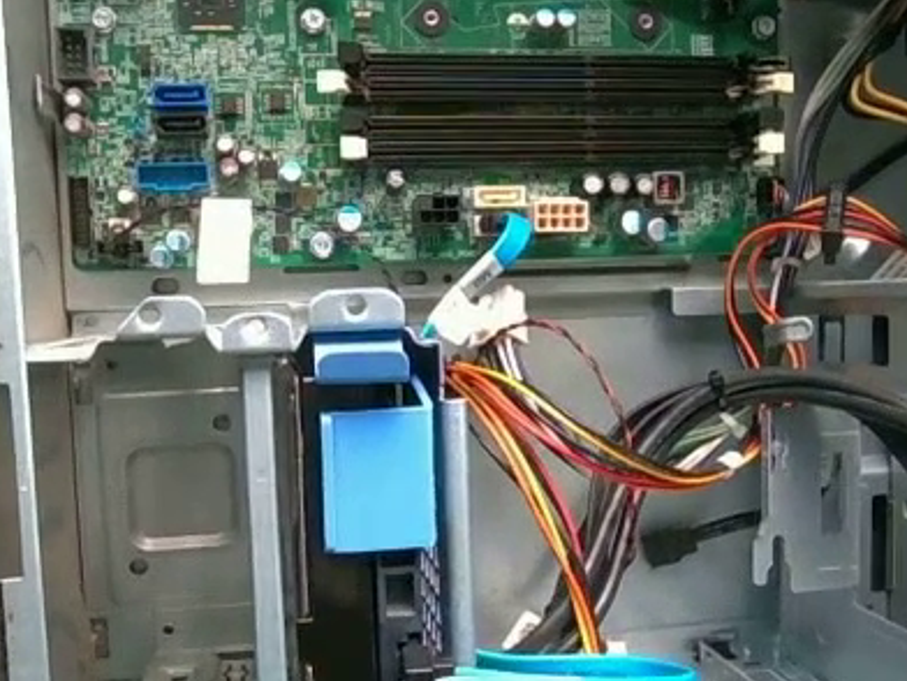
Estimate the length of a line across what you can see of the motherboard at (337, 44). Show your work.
Actual span: about 24.2 cm
Edges: (54, 44), (776, 44)
Span in the image = 776 - 54 = 722 px
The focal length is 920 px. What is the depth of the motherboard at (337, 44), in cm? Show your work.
Distance = focal length * actual span / span in the image = 920 * 24.2 / 722 = 30.8 cm
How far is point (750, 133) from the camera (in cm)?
30.6
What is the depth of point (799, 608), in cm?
32.8
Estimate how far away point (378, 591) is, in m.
0.173
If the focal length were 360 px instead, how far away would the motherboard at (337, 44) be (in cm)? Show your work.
Distance = focal length * actual span / span in the image = 360 * 24.2 / 722 = 12.1 cm
